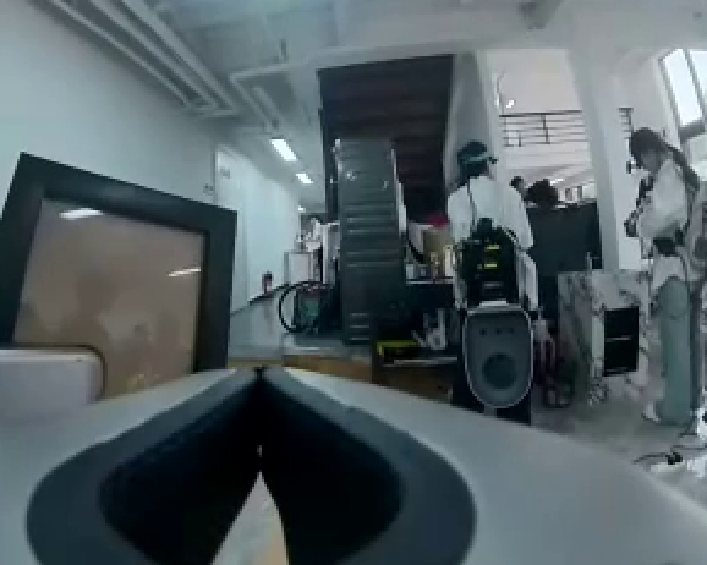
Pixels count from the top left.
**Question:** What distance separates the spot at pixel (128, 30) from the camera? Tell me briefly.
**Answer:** Close to 154 cm.

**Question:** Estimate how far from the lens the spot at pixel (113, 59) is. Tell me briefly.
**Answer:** Maybe 181 cm.

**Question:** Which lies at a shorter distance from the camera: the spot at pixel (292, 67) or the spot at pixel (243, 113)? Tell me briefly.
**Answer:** The spot at pixel (292, 67) is nearer the lens.

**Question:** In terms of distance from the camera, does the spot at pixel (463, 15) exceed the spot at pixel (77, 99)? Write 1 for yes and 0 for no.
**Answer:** 1

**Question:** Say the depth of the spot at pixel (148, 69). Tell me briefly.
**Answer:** The depth is 203 cm.

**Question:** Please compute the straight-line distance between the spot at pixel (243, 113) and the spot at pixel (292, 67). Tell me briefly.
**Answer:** I get 118 cm.

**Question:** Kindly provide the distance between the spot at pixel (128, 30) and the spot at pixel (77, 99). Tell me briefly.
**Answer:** Roughly 53 cm.

